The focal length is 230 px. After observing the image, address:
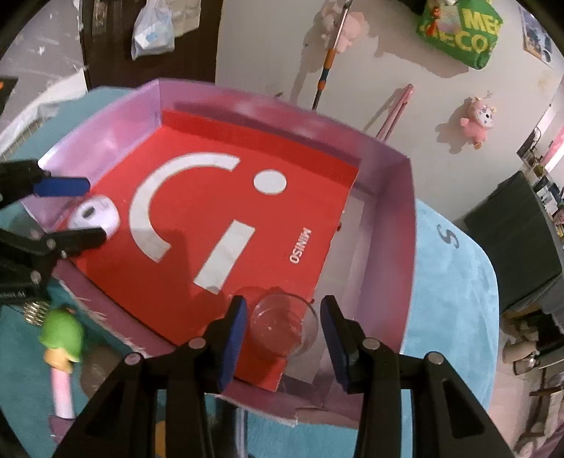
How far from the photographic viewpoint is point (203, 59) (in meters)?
0.956

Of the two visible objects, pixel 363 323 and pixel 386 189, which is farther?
pixel 386 189

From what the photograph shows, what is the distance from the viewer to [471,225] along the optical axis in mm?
1028

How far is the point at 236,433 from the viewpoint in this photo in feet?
0.295

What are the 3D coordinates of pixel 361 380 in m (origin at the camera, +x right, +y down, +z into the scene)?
(0.027, 0.049, 0.058)

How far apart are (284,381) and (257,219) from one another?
132mm

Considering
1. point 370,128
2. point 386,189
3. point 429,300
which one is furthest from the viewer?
point 370,128

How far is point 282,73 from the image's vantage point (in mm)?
1005

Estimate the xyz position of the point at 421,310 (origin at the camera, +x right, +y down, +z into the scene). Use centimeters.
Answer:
(13.2, 7.4, 17.2)

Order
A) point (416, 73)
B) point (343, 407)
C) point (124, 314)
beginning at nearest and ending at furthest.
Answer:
point (343, 407) → point (124, 314) → point (416, 73)

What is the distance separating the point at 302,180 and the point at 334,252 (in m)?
0.081

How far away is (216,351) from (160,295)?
0.322 ft

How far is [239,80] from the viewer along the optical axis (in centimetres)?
112.7

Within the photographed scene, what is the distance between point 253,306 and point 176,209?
4.35 inches

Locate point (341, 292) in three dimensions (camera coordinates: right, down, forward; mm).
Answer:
(47, 50, 171)

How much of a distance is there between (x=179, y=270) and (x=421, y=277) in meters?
0.225

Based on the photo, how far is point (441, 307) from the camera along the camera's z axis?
6.98 inches

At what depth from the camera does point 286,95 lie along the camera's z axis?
1099 mm

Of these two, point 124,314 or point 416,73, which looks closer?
point 124,314

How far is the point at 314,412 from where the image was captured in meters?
0.095

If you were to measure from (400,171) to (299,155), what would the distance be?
0.103 m

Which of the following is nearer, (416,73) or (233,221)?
(233,221)

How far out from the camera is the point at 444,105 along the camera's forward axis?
74.3 cm
